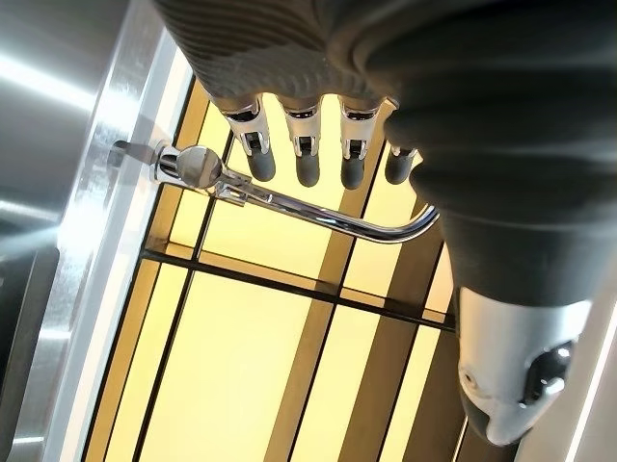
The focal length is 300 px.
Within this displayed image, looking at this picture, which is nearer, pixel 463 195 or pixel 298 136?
pixel 463 195

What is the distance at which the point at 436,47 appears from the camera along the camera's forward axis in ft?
0.174

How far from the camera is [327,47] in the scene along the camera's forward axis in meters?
0.071

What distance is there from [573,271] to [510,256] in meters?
0.012

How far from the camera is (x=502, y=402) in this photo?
8.1cm

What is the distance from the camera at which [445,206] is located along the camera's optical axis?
0.070 meters

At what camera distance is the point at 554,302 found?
0.218 ft

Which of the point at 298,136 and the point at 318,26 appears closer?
the point at 318,26

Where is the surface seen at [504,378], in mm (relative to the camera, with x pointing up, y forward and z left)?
(-34, 79, -49)

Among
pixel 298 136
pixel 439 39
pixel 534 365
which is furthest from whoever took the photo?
pixel 298 136

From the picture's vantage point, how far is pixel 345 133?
0.569ft

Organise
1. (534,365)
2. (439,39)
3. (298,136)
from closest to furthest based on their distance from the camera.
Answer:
(439,39) < (534,365) < (298,136)

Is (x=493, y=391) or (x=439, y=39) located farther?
(x=493, y=391)

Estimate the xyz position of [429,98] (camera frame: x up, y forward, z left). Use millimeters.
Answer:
(30, 60, -23)

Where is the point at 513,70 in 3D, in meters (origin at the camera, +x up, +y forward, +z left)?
(0.029, 0.049, -0.032)

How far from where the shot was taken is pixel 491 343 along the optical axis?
0.254ft

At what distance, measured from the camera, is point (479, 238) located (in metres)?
0.069

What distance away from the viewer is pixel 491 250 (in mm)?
68

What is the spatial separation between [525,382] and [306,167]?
0.161 m

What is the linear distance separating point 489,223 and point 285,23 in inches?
2.53

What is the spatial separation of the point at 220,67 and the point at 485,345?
108 millimetres
